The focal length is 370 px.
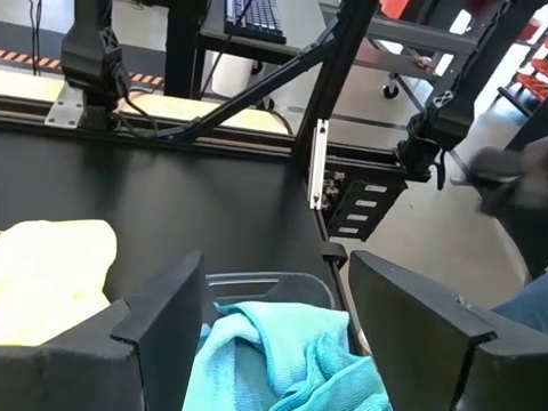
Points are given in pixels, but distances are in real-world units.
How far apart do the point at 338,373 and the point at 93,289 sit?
0.209 metres

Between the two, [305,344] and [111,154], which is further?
[111,154]

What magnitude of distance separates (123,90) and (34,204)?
225mm

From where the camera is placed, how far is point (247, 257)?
52.0 cm

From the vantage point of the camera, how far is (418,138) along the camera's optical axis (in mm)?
715

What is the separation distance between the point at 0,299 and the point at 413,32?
2594 millimetres

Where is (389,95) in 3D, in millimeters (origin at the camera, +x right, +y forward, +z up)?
(932, 3091, 895)

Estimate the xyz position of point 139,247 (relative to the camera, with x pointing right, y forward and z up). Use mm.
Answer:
(-181, 483, -56)

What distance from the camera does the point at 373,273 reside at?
0.303ft

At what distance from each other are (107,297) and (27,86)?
18.85 inches

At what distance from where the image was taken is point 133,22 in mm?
2924

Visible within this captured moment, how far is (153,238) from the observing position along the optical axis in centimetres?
49.9

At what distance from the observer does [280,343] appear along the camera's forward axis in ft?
0.991

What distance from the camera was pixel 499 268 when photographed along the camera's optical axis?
1972 millimetres

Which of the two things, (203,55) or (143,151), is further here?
(203,55)

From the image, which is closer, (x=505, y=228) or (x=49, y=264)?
(x=49, y=264)

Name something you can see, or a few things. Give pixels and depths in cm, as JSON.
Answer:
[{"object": "baskets", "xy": [250, 290], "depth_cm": 38.3}]

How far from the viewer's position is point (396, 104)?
3.051 metres
